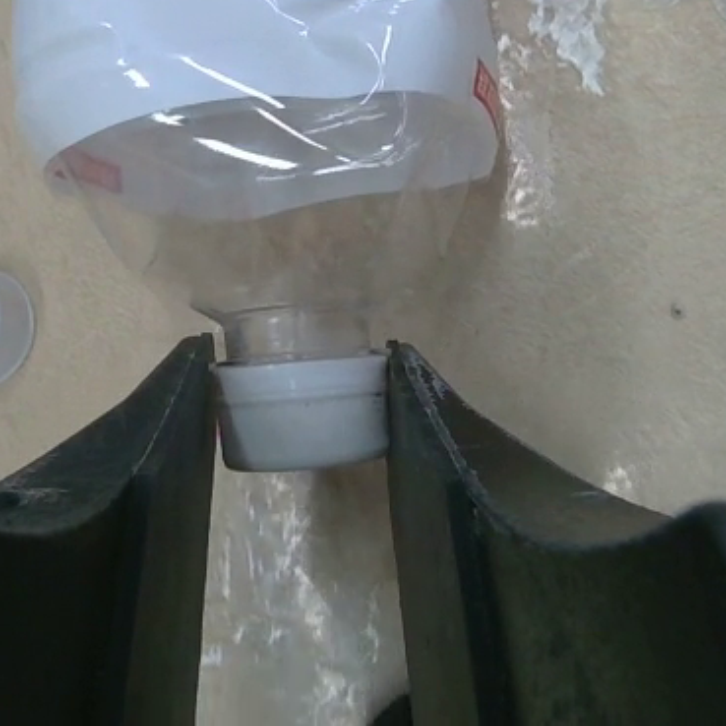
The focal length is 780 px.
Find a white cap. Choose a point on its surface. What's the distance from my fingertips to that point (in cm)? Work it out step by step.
Where the fingertips would meet: pixel (303, 359), depth: about 14.9 cm
White cap: pixel (292, 416), depth: about 12.7 cm
Ahead = object depth - fingertip depth = 12.7 - 14.9 = -2.2 cm
Right of the fingertips: about -0.2 cm
Down from the fingertips: about 0.7 cm
Straight-line distance = sqrt(ahead^2 + right^2 + down^2) = sqrt((-2.2)^2 + (-0.2)^2 + 0.7^2) = 2.3 cm
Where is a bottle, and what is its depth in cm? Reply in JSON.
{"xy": [258, 52], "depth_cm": 11.4}
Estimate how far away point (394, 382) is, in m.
0.124
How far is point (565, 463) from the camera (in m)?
0.163
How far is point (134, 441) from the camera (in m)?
0.093
